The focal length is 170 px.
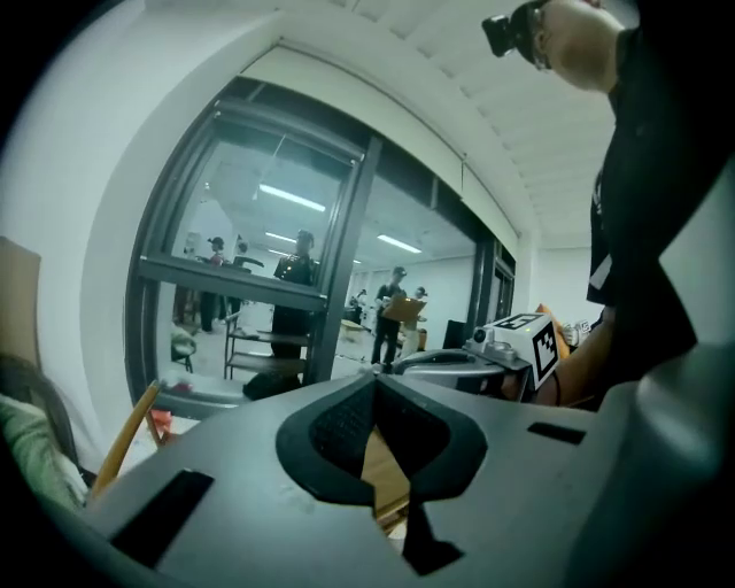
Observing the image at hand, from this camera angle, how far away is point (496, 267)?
6.028 ft

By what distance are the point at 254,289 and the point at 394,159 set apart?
1201 millimetres

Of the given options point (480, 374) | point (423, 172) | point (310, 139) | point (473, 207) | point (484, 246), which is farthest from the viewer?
point (484, 246)

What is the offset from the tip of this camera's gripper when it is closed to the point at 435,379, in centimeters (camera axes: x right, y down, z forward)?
(4.9, 2.5, 3.0)

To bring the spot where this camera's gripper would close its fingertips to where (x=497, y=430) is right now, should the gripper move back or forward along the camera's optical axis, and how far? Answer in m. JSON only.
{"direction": "back", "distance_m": 0.065}

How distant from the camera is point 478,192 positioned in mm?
1439

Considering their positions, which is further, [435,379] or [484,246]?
[484,246]

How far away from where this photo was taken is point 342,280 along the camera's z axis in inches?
31.86

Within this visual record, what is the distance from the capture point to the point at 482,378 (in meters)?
0.14

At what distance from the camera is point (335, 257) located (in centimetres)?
81.4

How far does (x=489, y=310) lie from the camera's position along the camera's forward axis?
5.554 ft

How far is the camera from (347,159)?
81.5cm

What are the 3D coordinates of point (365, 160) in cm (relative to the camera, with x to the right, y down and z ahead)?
(-3.3, -73.9, 84.0)

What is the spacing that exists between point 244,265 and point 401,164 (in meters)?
1.21

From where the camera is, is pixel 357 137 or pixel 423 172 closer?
pixel 357 137

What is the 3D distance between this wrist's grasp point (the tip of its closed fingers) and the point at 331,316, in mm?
708

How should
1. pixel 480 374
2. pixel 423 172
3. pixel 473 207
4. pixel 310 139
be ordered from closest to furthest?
pixel 480 374 < pixel 310 139 < pixel 423 172 < pixel 473 207

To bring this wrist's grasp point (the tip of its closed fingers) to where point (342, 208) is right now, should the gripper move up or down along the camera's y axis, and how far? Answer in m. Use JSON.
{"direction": "up", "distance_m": 0.476}

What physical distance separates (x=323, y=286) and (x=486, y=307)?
174.5 centimetres

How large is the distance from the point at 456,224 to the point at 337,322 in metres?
1.58

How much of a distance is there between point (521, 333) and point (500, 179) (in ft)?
7.05

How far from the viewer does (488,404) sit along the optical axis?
0.197 feet

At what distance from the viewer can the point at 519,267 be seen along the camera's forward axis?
2.13 meters

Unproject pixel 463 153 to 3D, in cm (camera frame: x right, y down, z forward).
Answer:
(84.3, -127.4, 123.5)

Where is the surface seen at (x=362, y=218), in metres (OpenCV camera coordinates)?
(-0.047, -0.372, 0.846)

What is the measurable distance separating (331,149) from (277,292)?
783mm

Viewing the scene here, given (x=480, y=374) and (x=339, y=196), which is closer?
(x=480, y=374)
